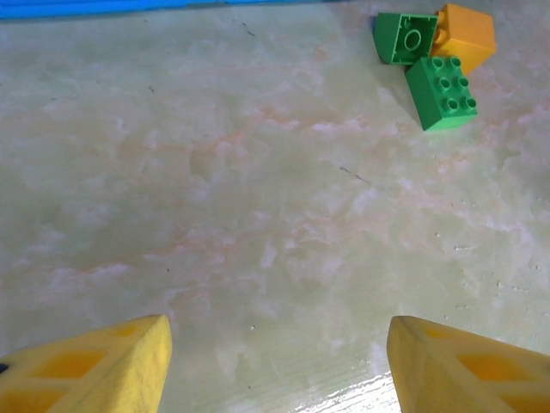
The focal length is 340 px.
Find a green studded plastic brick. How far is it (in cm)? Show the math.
Position in the image: (445, 105)
Edges: (430, 58), (453, 127)
Size in the image = sqrt((453 - 430)^2 + (127 - 58)^2) = 73 px
True size: about 5.1 cm
Depth = focal length * true size / size in the image = 340 * 5.1 / 73 = 23.8 cm
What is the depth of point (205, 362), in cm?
17.1
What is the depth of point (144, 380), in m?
0.08
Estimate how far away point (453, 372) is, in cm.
6.1
